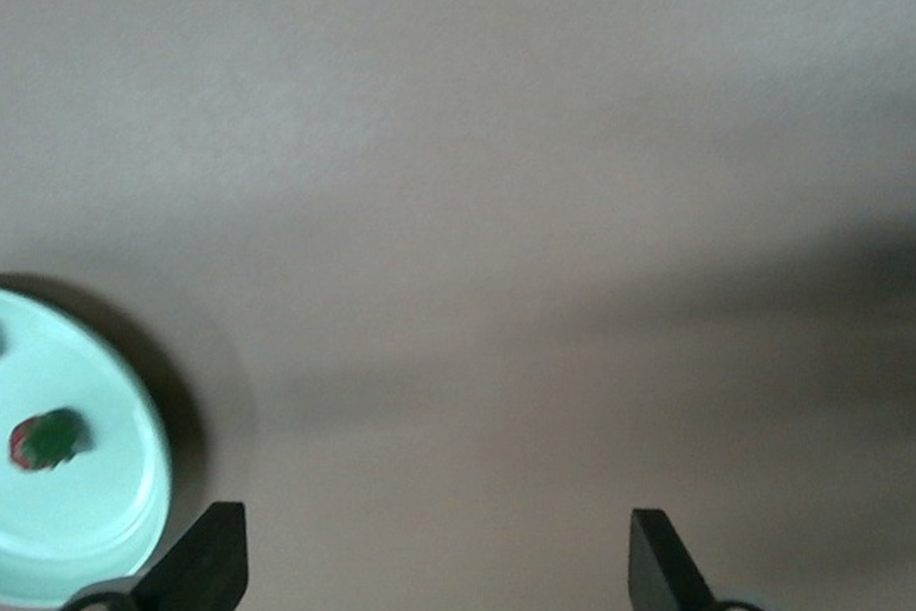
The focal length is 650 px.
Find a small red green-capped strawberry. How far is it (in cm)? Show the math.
Position in the image: (49, 438)
Edges: (38, 415), (55, 464)
Span in the image = sqrt((55 - 38)^2 + (464 - 415)^2) = 52 px
True span: about 2.9 cm
Distance = focal length * true span / span in the image = 650 * 2.9 / 52 = 36.2 cm
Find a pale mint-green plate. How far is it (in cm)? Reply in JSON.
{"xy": [24, 536], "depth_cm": 39.8}
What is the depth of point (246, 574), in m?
0.153
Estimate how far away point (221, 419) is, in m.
0.368
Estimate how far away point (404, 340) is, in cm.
34.5
